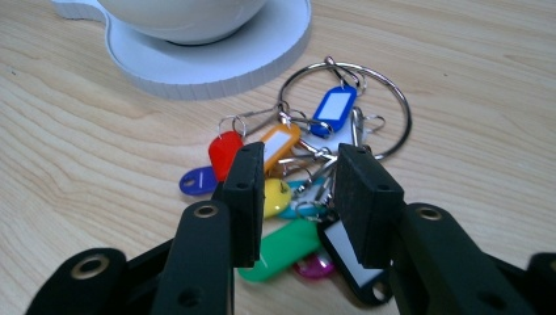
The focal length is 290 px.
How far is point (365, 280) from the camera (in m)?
0.127
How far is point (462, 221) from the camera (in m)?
0.147
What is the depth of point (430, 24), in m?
0.234
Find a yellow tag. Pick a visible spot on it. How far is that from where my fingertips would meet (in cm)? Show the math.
Where the fingertips would meet: at (299, 179), depth ≈ 11.2 cm
Yellow tag: at (276, 196), depth ≈ 14.9 cm
Ahead = object depth - fingertip depth = 14.9 - 11.2 = 3.7 cm
Right of the fingertips ≈ -0.9 cm
Down from the fingertips ≈ 1.2 cm
Distance = √(ahead² + right² + down²) = √(3.7² + (-0.9)² + 1.2²) = 4.0 cm
